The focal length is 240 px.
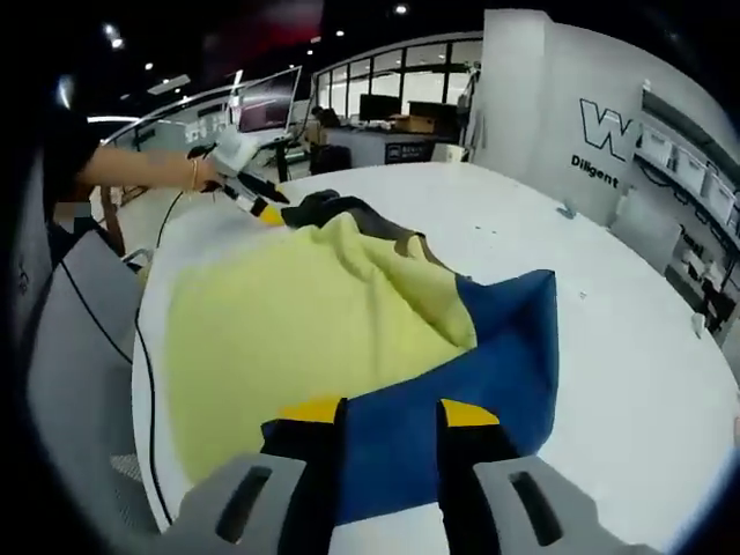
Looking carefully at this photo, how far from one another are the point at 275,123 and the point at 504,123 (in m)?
2.316

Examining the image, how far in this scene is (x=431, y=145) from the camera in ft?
6.989

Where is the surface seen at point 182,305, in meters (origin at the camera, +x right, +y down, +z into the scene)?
(-0.266, 0.023, 0.244)

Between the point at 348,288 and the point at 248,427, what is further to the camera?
the point at 348,288

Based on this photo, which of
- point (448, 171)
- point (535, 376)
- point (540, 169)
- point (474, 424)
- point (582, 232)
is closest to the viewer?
point (474, 424)

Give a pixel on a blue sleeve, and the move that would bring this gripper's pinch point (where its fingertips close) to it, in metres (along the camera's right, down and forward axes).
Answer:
[463, 383], offset (0.057, 0.025, 0.061)

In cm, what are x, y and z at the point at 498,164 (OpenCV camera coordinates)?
(122.5, -130.6, 212.7)

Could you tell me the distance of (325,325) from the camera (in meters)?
0.239

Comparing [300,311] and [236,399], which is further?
[300,311]

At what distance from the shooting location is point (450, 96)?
2717 millimetres

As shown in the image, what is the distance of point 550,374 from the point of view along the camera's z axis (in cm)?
16.5

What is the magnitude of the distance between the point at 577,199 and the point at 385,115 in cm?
235.0

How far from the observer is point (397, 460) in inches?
5.50

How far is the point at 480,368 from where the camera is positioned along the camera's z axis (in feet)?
0.648

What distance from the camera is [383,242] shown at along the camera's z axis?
34.9cm

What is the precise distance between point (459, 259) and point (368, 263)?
0.139 meters

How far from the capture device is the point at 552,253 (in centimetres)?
38.9

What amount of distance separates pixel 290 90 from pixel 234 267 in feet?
2.056

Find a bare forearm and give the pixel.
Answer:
[139,168]
